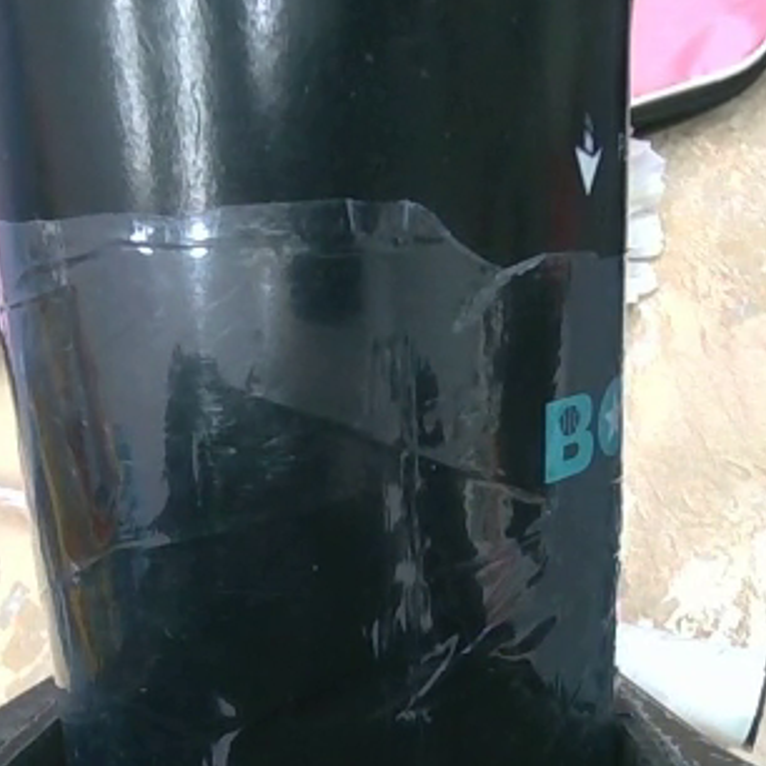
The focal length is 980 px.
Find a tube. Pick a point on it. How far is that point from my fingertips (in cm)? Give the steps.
Where the fingertips would meet: pixel (352, 685), depth ≈ 14.8 cm
Tube: pixel (319, 544), depth ≈ 8.3 cm
Ahead = object depth - fingertip depth = 8.3 - 14.8 = -6.5 cm
Right of the fingertips ≈ 0.1 cm
Down from the fingertips ≈ -2.3 cm
Straight-line distance = sqrt(ahead^2 + right^2 + down^2) = sqrt((-6.5)^2 + 0.1^2 + (-2.3)^2) = 6.9 cm
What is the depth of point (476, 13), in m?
0.07
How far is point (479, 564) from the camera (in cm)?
8.8
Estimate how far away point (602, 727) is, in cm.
10.8
